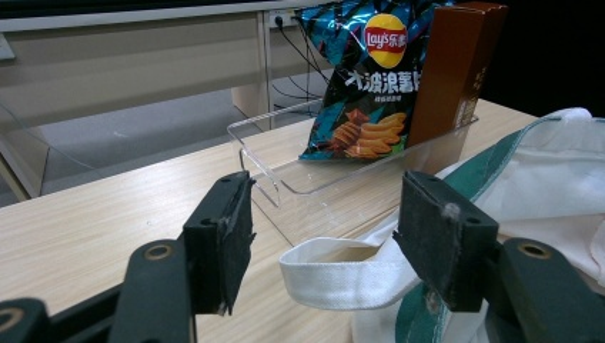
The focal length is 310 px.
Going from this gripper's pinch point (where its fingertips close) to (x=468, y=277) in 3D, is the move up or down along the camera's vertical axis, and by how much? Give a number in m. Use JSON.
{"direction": "down", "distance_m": 0.017}

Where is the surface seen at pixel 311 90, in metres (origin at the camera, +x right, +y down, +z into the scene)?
(0.058, -0.528, 2.022)

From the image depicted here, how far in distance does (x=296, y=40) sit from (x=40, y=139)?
1432mm

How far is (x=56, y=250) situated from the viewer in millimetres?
300

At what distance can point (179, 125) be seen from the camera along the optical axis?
1941 millimetres

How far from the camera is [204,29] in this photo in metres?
1.382

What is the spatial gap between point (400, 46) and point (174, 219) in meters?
0.309

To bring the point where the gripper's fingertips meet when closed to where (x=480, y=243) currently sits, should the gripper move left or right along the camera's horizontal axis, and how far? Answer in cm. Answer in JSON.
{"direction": "right", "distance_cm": 3.0}

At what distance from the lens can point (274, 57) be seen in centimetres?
161.2

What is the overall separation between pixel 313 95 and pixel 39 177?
1.523 metres

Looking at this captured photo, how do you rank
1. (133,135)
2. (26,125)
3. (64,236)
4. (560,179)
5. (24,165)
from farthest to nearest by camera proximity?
(133,135)
(24,165)
(26,125)
(64,236)
(560,179)

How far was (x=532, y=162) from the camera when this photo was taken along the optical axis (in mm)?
235

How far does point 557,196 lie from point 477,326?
0.402 ft

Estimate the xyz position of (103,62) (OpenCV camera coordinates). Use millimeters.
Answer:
(-799, -439, 1233)

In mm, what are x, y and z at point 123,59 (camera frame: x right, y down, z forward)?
(-736, -462, 1264)

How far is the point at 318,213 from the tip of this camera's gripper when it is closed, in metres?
0.168

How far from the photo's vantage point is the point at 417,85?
0.348 meters

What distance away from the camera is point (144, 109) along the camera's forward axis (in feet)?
6.979

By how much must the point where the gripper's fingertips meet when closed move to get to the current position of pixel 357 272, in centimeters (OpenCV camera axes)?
(1.9, 4.4, 4.7)

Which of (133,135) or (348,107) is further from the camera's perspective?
(133,135)

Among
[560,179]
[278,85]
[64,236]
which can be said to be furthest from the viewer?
[278,85]

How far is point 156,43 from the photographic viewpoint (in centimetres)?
130.4

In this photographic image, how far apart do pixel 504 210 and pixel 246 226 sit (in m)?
0.244

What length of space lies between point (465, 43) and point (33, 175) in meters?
1.751

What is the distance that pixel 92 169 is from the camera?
60.93 inches

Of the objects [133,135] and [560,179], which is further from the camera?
[133,135]

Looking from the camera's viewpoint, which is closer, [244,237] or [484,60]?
[244,237]
